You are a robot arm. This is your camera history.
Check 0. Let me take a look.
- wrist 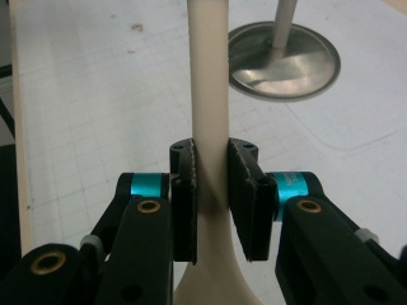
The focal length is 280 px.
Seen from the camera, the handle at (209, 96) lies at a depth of 9.6 centimetres.
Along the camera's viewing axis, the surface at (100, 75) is 33.1 centimetres out.
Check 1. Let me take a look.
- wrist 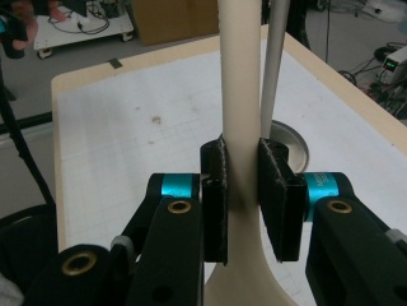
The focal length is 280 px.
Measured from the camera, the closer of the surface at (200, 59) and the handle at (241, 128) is the handle at (241, 128).
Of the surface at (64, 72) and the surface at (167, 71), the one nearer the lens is the surface at (167, 71).
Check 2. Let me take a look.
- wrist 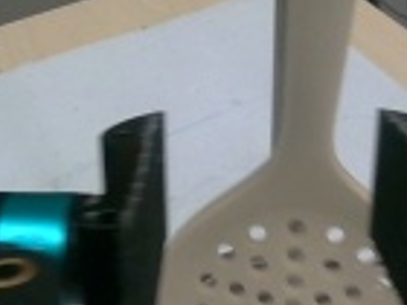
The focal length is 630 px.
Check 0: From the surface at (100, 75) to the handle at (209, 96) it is 27.8 centimetres.
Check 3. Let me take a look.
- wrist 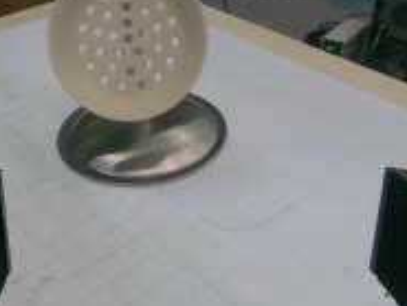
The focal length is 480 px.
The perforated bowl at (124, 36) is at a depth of 35.3 centimetres.
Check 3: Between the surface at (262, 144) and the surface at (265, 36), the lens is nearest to the surface at (262, 144).
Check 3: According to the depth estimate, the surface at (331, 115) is 44.0 centimetres from the camera.
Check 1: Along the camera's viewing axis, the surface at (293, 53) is 63.3 centimetres out.
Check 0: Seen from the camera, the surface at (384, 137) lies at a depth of 27.3 centimetres.
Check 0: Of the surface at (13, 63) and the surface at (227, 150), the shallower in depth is the surface at (227, 150).
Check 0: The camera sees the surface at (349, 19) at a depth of 38.5 centimetres.
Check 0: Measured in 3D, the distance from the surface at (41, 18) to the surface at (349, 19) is 45.1 centimetres.
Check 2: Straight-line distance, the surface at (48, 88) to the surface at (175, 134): 11.6 centimetres.
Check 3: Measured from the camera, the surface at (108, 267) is 29.6 centimetres away.
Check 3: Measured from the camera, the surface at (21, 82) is 49.5 centimetres away.
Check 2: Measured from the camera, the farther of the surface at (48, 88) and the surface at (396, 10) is the surface at (396, 10).
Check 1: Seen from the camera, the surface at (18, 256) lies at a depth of 42.5 centimetres.
